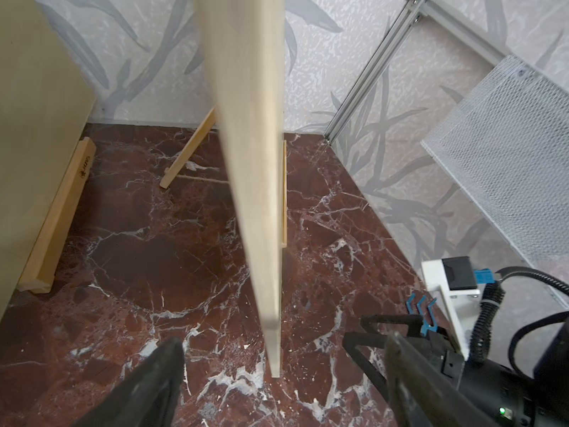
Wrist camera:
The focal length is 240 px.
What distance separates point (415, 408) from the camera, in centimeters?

7.9

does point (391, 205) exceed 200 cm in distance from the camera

no

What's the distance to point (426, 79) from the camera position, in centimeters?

58.0

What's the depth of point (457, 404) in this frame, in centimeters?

6.2

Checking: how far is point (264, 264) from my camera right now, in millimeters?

68

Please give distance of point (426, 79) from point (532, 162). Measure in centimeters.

27.6

